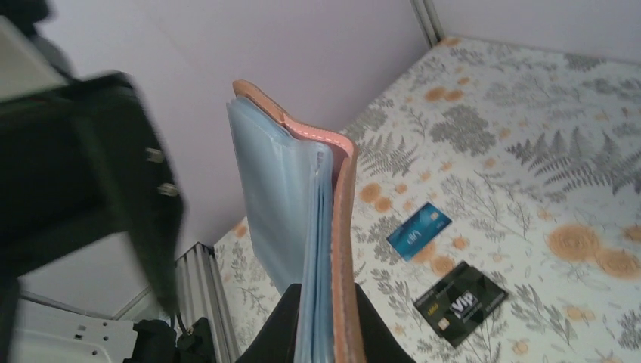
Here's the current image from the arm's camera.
[request] If you read the image row by row starting at the bottom edge, which of the black card @ 463,298 or the blue card @ 428,221 comes up first?
(A) the blue card (B) the black card
[reply] B
[request] Nudging the black card @ 463,298 so it sits further from the image's vertical centre line means moving it which way, left or right?
(A) left (B) right
[reply] B
